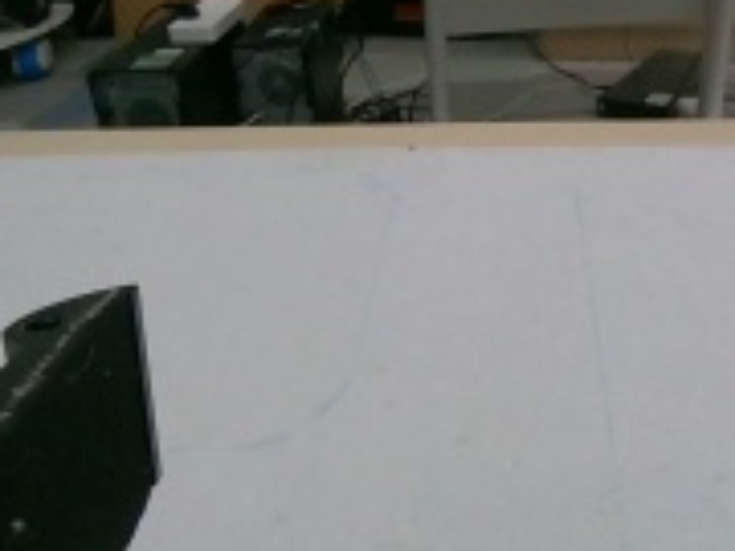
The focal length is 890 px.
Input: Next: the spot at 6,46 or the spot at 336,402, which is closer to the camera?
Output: The spot at 336,402.
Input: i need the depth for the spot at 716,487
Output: 21.4 centimeters.
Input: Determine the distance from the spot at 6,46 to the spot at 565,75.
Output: 171.6 centimeters.
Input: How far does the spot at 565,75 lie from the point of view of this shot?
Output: 259.4 centimeters.
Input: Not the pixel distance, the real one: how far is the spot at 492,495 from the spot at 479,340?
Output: 6.9 centimeters.
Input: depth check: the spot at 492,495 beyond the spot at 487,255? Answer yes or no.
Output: No.
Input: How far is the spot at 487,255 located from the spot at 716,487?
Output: 13.4 centimeters.
